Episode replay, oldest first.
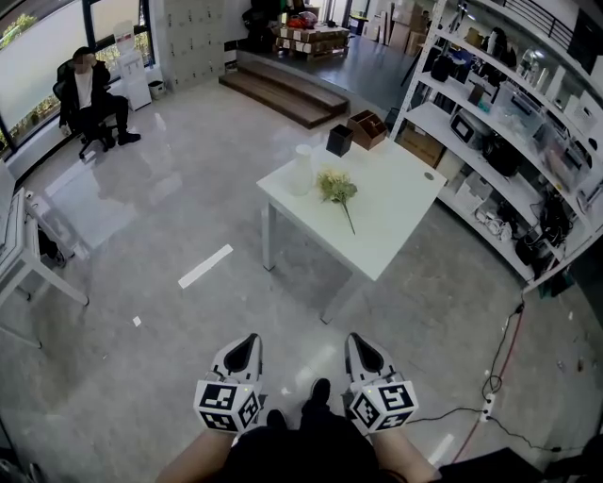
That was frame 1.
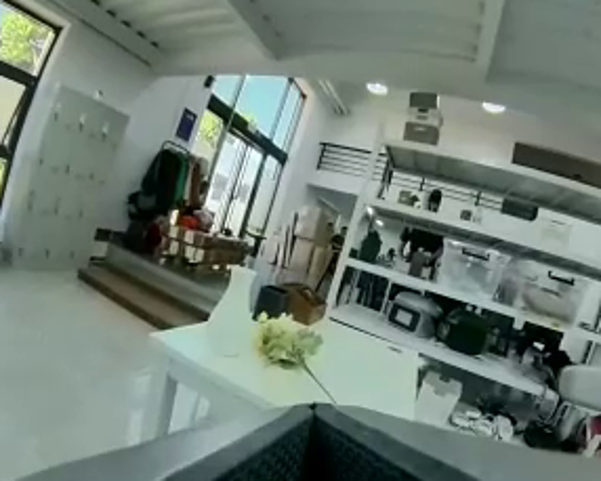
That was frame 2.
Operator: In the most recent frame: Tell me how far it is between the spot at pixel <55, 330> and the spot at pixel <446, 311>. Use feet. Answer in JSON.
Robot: {"estimate_ft": 8.9}
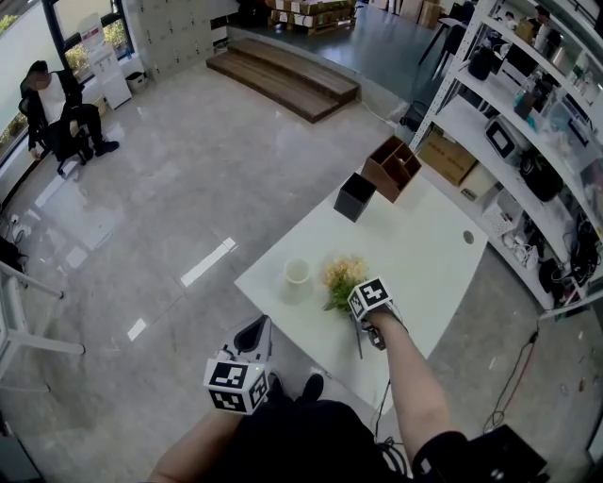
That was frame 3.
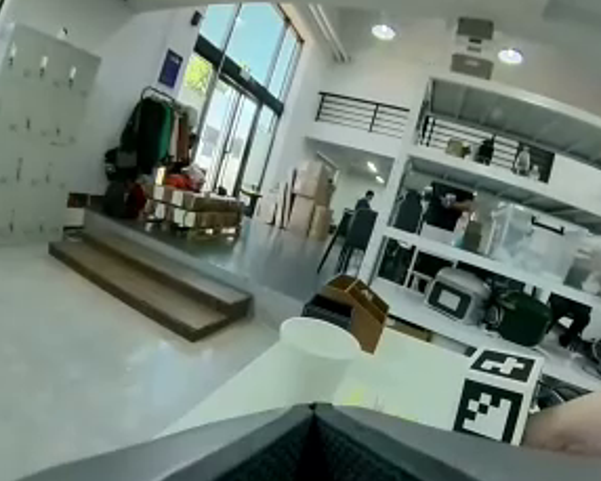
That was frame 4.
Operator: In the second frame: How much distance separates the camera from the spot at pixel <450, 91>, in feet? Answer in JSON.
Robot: {"estimate_ft": 7.6}
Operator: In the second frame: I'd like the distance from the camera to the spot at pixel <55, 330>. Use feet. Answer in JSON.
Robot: {"estimate_ft": 6.0}
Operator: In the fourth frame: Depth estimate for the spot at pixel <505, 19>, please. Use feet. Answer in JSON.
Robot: {"estimate_ft": 5.4}
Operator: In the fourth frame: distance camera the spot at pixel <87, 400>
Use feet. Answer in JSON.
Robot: {"estimate_ft": 3.7}
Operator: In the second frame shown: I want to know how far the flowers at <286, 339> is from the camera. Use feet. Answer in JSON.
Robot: {"estimate_ft": 2.3}
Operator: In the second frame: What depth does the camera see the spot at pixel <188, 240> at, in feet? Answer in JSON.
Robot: {"estimate_ft": 11.8}
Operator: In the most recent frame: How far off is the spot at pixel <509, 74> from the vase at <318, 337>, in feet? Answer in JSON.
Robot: {"estimate_ft": 24.7}
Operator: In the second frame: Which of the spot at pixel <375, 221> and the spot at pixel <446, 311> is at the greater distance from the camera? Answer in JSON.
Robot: {"estimate": "spot at pixel <375, 221>"}
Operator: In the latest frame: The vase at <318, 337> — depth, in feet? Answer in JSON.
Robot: {"estimate_ft": 0.7}
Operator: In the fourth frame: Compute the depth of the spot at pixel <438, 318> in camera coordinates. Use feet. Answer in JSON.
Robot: {"estimate_ft": 5.1}
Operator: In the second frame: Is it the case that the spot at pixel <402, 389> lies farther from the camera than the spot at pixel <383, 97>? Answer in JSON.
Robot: {"estimate": false}
